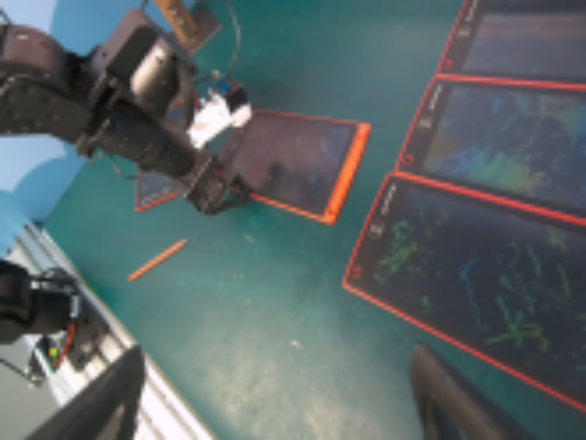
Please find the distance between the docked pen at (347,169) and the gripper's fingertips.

0.310 m

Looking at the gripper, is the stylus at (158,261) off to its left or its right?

Left

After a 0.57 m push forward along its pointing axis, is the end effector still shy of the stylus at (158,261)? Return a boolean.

False

